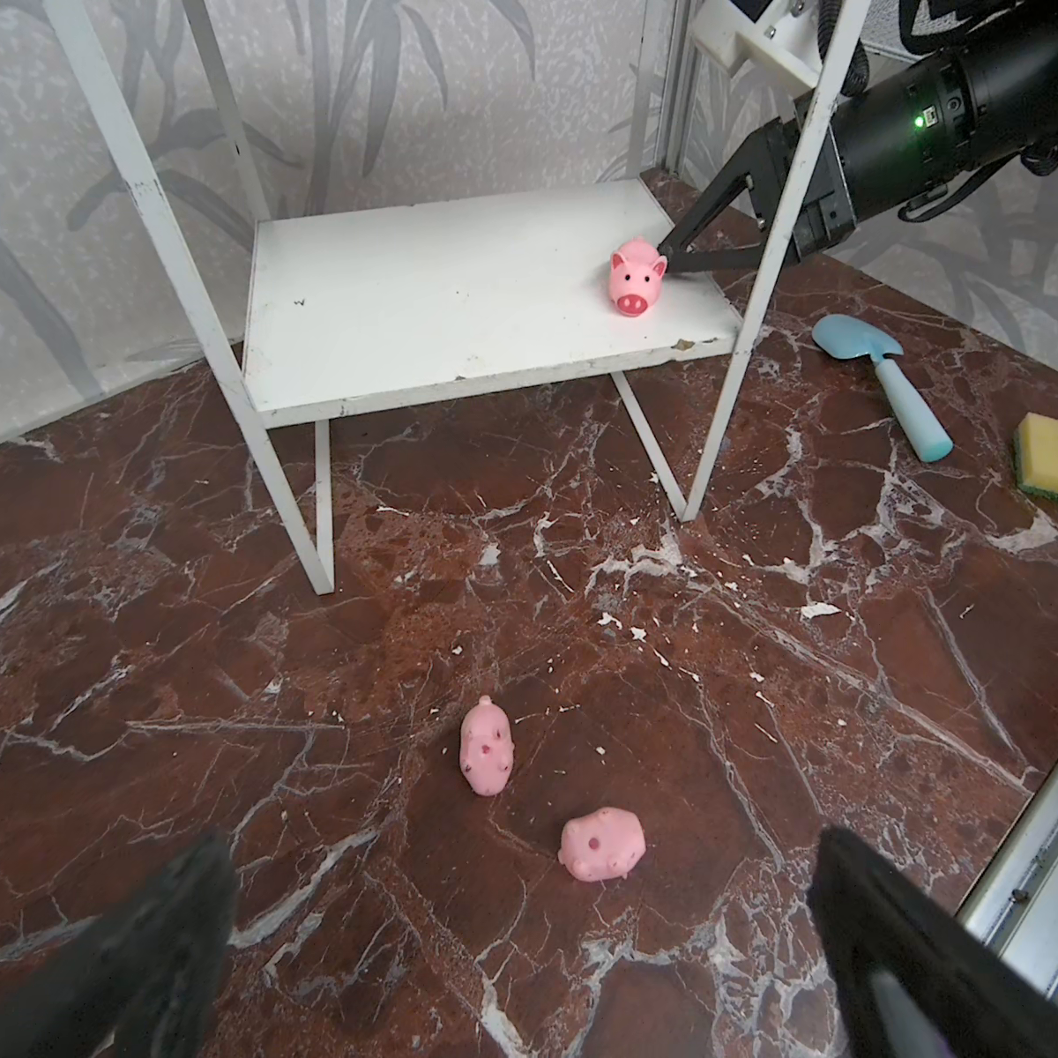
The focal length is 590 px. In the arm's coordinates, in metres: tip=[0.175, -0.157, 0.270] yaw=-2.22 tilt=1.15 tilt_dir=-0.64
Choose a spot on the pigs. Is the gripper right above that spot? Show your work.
Pigs: pixel (635, 283)
Spot straight below the gripper: (523, 989)
Error right in the picture ~ 0.068 m
Error up in the picture ~ 0.299 m
Picture right, in the arm's axes = (cos(yaw), sin(yaw)) = (cos(-2.22), sin(-2.22)) = (-0.605, -0.797)
Picture up, in the arm's axes = (-sin(yaw), cos(yaw)) = (0.797, -0.605)
Move = error right * picture right + error up * picture up = 0.068 * (-0.605, -0.797) + 0.299 * (0.797, -0.605) = (0.197, -0.235) m
Target = tip + move = (0.175, -0.157) + (0.197, -0.235) = (0.372, -0.392) m
Length of the move = sqrt(0.197**2 + (-0.235)**2) = 0.307 m
Lined up (within 0.02 m)? 0.307 >= 0.02, so no
